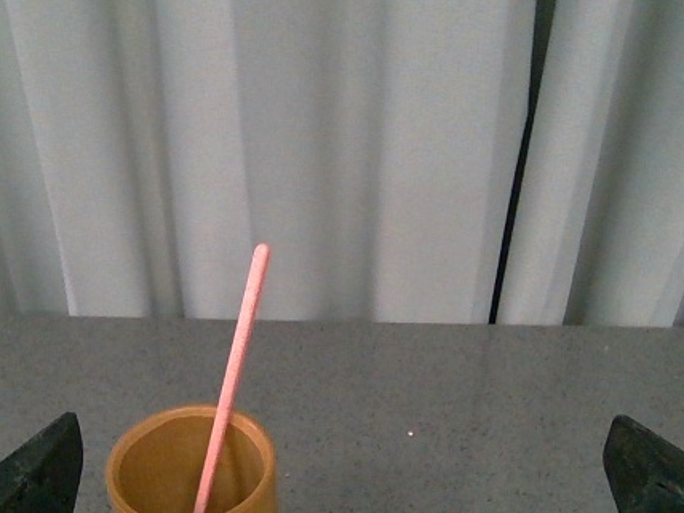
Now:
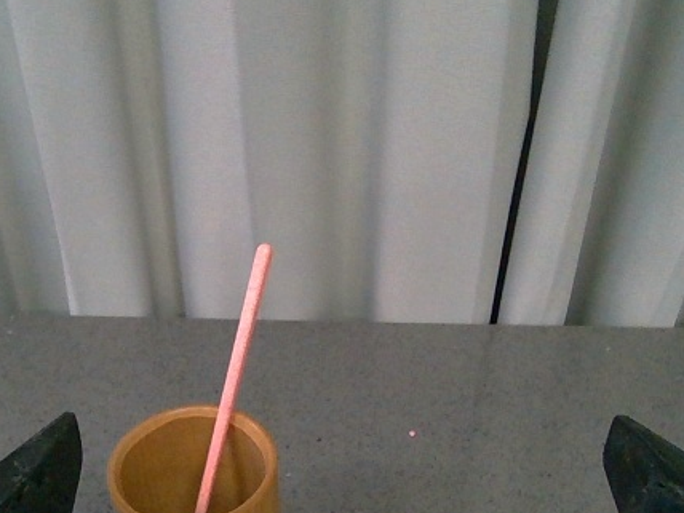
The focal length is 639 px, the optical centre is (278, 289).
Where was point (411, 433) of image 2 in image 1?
[410, 433]
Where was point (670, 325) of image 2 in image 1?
[668, 324]
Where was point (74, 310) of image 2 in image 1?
[73, 311]
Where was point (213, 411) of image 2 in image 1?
[211, 411]
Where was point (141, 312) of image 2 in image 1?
[140, 312]
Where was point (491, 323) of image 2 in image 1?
[490, 323]
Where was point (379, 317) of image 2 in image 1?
[378, 317]
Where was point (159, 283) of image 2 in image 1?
[157, 284]
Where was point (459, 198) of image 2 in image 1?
[457, 198]
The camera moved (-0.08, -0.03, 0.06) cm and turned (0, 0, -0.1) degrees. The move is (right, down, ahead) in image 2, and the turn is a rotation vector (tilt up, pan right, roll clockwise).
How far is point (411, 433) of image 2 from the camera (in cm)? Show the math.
Match in image 1: (410, 433)
Lens distortion: small
With the camera's turn undone = (410, 433) rotated by (0, 0, 0.1) degrees = (410, 433)
Disparity in x = 410 − 411 = -1 px, too small to triangulate
Depth by eye ≈ 50.7 cm
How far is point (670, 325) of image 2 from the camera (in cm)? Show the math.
Match in image 1: (668, 324)
Lens distortion: small
With the camera's turn undone = (668, 324) rotated by (0, 0, 0.1) degrees = (668, 325)
Disparity in x = 668 − 670 = -2 px, too small to triangulate
Depth by eye ≈ 64.6 cm
